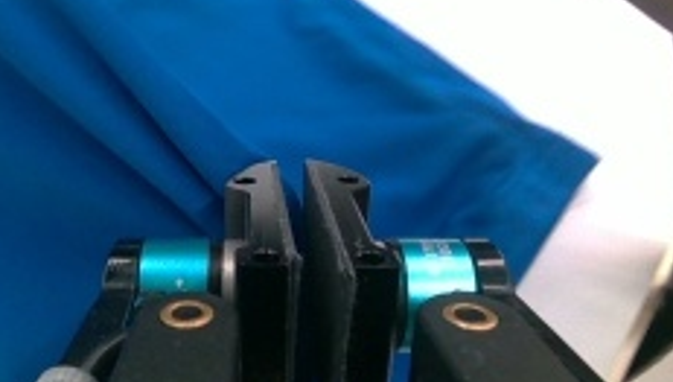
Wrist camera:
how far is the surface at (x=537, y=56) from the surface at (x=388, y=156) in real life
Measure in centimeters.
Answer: roughly 14 centimeters
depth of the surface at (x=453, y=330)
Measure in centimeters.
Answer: roughly 7 centimeters
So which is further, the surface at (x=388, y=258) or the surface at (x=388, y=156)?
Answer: the surface at (x=388, y=156)
